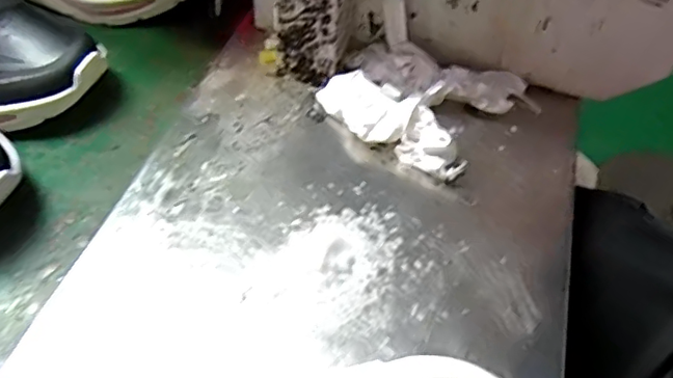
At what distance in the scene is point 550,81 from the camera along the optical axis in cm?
38.0

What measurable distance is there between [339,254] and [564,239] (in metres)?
0.122

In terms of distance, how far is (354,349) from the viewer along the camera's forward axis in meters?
0.266

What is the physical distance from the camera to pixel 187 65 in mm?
431

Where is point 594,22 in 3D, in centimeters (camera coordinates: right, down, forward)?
(14.9, -9.6, 34.1)

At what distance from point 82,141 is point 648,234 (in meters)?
0.355

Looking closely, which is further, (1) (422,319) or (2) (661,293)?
(2) (661,293)

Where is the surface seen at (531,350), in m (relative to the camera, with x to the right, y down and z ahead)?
(0.089, 0.073, 0.270)

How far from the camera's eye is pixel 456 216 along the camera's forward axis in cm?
31.8

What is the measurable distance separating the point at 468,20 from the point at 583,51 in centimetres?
7.1

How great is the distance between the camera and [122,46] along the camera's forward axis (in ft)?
1.451

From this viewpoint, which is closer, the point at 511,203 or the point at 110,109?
the point at 511,203

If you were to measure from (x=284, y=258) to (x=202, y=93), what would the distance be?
0.134m

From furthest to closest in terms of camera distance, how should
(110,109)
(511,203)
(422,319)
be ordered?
(110,109) > (511,203) > (422,319)

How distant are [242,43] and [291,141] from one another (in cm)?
10.0

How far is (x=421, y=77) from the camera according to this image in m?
0.368

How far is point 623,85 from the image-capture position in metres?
0.367

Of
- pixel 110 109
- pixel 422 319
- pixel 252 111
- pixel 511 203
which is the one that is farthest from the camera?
pixel 110 109

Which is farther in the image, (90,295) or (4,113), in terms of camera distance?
(4,113)

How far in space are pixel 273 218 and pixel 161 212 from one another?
6.0 centimetres

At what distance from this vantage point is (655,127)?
4.718ft

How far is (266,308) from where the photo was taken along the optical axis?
28.4cm

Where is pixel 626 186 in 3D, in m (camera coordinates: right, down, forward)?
(0.594, -0.005, 1.213)
